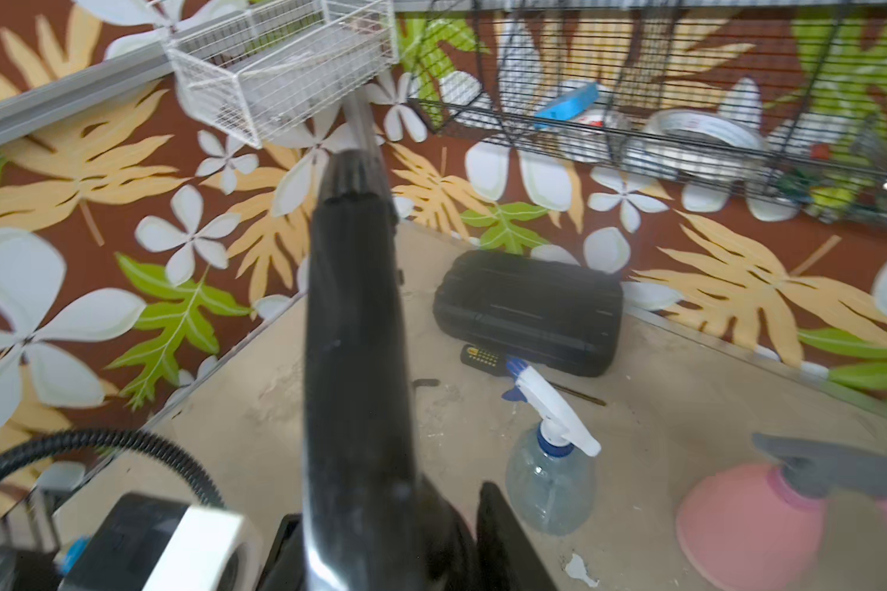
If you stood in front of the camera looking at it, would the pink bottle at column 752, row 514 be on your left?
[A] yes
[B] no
A
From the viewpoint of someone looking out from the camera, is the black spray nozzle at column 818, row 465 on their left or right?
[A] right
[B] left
A
